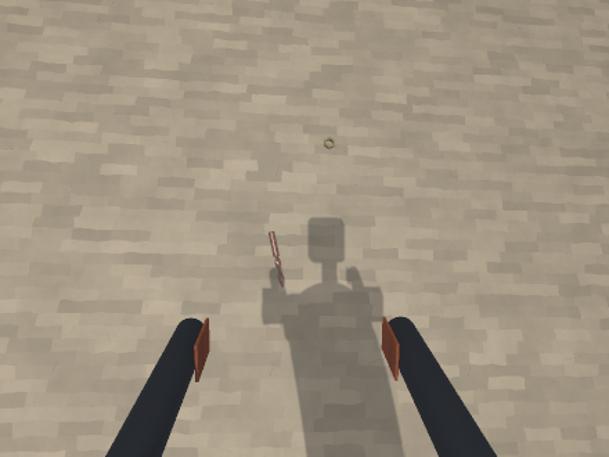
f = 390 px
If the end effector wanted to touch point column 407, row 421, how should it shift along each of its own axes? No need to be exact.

right 13 cm; down 24 cm; forward 24 cm

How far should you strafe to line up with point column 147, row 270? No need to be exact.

left 16 cm

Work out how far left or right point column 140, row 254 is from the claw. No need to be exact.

left 17 cm

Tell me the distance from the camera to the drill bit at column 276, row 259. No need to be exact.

45 cm

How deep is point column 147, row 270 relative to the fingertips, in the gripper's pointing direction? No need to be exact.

28 cm

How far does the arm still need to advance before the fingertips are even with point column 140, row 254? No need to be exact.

29 cm

